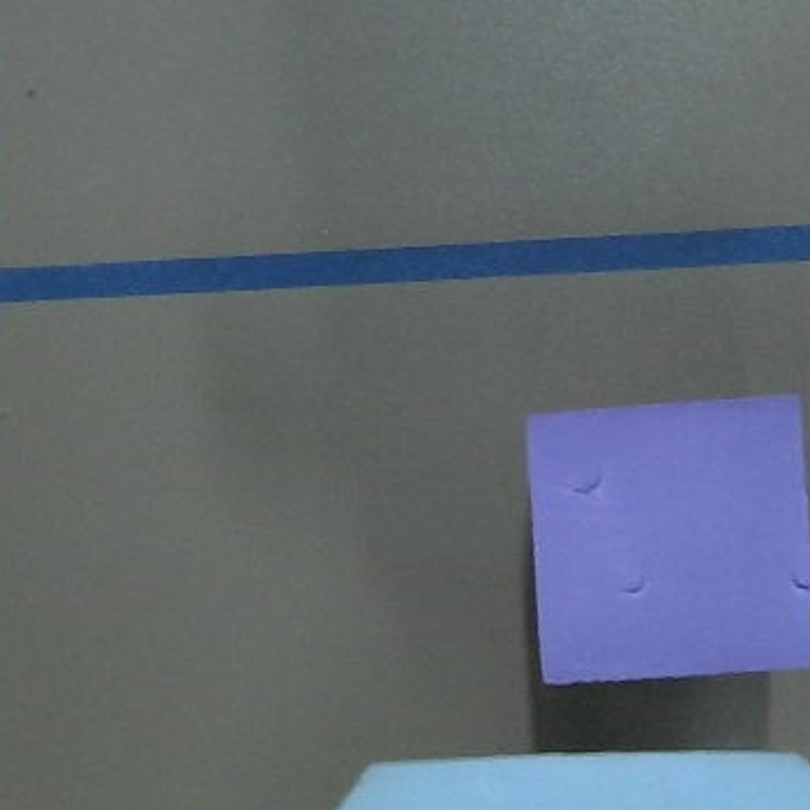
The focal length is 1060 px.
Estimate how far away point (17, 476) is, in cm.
31.2
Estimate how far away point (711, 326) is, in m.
0.299
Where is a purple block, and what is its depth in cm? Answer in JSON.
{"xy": [675, 571], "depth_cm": 23.6}
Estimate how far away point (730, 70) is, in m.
0.303
